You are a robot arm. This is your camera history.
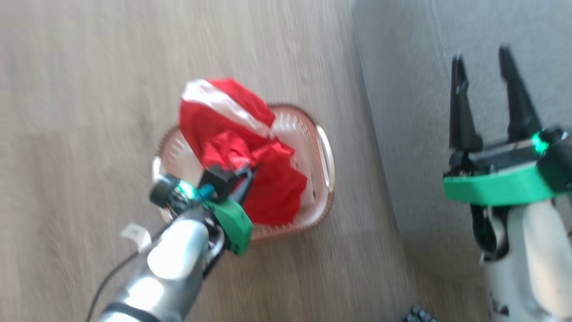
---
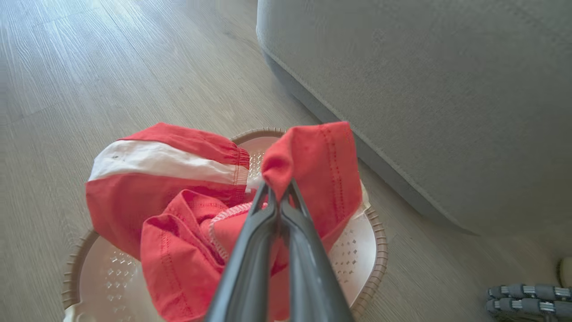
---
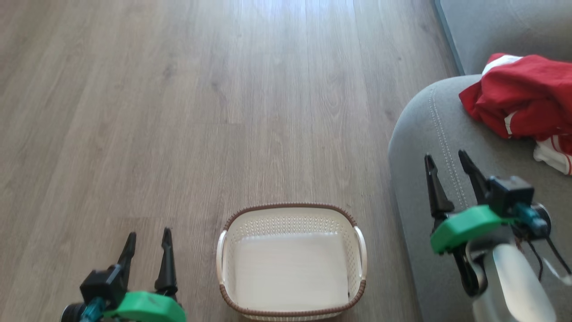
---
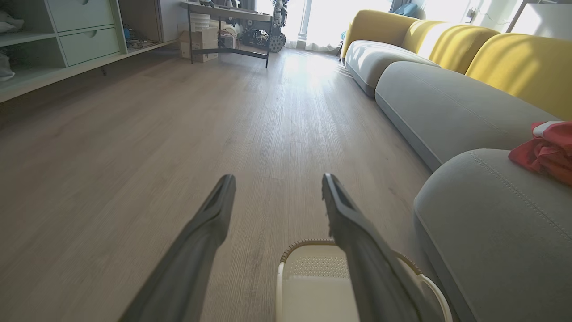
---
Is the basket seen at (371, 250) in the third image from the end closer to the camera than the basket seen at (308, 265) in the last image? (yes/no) Yes
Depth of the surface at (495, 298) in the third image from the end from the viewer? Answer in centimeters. 33.2
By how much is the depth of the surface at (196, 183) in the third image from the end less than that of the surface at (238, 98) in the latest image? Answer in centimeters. 127.2
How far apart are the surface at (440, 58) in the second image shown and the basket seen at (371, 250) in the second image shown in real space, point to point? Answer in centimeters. 22.8
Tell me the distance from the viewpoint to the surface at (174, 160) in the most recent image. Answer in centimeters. 87.3
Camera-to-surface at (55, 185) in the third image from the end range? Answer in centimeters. 36.2
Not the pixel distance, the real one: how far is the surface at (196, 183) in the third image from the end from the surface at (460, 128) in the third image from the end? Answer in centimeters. 30.6
